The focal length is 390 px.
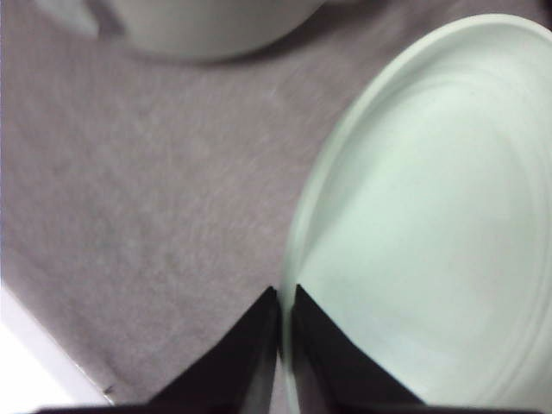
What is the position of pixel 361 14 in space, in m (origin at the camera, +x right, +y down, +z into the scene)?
(0.063, -0.154, 0.314)

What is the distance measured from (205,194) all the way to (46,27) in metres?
0.165

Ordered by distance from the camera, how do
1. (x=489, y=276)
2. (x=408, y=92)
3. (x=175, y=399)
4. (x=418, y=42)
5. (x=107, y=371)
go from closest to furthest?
(x=175, y=399) < (x=418, y=42) < (x=408, y=92) < (x=489, y=276) < (x=107, y=371)

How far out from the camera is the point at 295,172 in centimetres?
30.3

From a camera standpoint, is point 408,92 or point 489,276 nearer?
point 408,92

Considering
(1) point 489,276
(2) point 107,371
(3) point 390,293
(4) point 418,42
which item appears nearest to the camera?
(4) point 418,42

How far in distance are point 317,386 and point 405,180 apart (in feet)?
0.326

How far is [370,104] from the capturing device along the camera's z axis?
12.0 cm

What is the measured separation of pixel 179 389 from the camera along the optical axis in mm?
71

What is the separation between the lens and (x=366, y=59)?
1.030 ft

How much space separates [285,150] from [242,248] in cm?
8.3

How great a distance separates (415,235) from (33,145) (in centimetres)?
26.7

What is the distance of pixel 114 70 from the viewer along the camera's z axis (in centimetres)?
28.7

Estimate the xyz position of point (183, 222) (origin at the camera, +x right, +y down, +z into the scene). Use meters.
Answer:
(-0.075, 0.013, 0.293)

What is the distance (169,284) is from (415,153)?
0.211m

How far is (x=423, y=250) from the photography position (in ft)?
0.543

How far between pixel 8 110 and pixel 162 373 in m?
0.219

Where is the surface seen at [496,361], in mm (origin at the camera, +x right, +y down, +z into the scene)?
(103, 75, 189)

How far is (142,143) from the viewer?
289 mm

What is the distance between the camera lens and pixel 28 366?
27.7cm

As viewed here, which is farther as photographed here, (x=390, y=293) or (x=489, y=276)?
(x=489, y=276)

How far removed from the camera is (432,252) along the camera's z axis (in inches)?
6.61

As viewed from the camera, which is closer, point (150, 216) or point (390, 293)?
point (390, 293)
